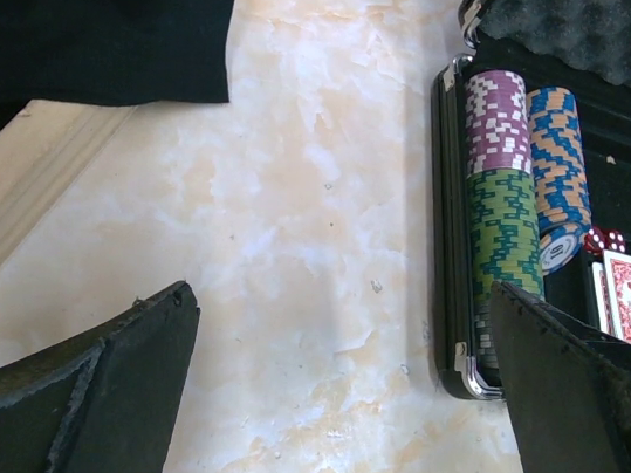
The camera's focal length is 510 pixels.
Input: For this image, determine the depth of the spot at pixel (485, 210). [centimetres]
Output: 27.6
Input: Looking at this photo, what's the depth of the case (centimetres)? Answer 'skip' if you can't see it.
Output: 28.9
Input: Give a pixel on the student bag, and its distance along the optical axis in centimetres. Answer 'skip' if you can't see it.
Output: skip
